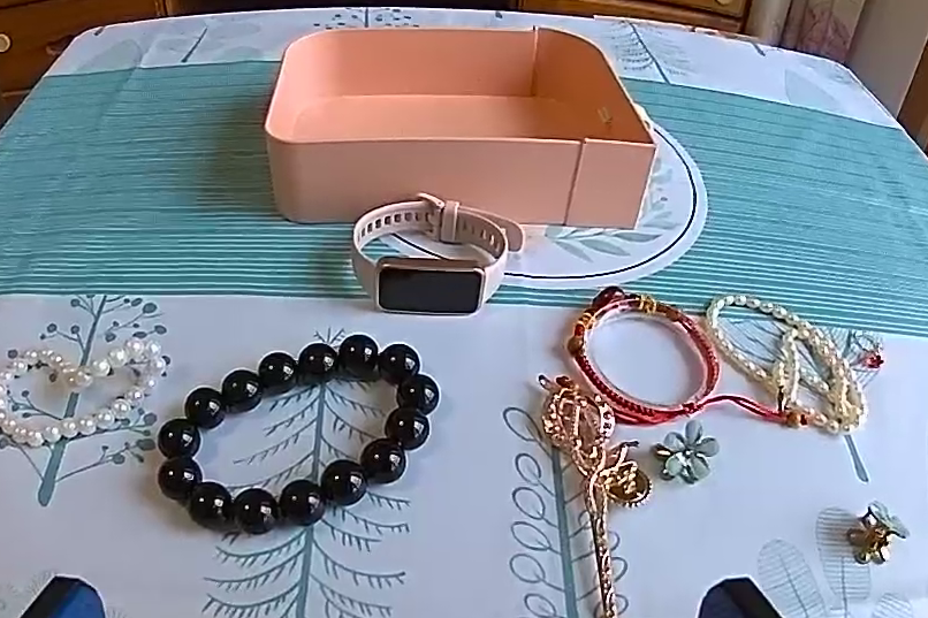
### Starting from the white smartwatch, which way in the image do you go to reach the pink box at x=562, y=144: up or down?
Up

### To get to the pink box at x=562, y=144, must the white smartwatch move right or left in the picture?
Right

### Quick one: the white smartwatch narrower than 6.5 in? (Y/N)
Y

